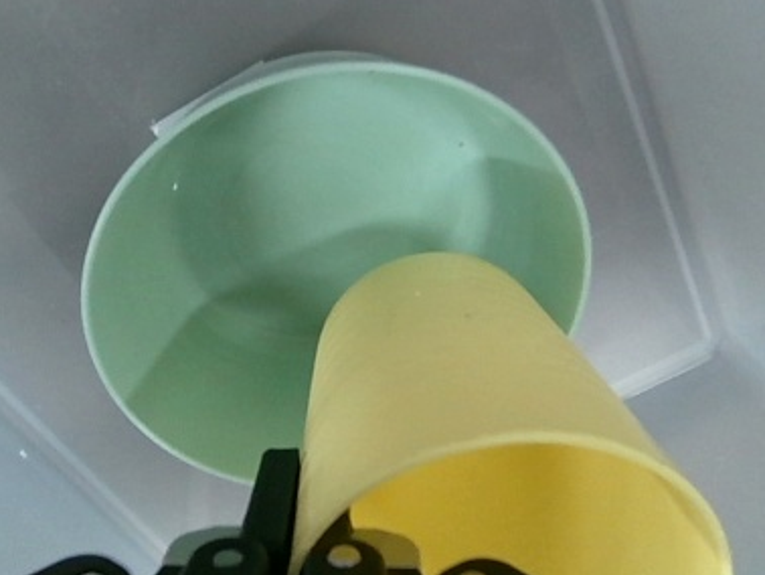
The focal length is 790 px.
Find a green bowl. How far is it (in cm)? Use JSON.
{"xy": [322, 169], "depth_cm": 22.0}
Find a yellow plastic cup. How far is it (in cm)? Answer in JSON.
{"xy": [466, 434], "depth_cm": 11.6}
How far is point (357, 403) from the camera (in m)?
0.14
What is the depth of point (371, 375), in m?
0.14
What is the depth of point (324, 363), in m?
0.17
